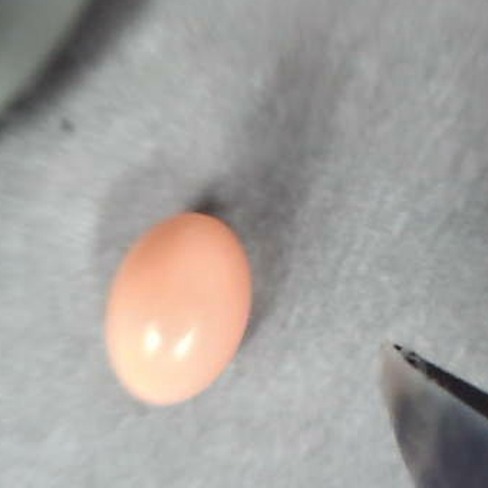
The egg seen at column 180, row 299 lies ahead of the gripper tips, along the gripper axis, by 2.0 in.
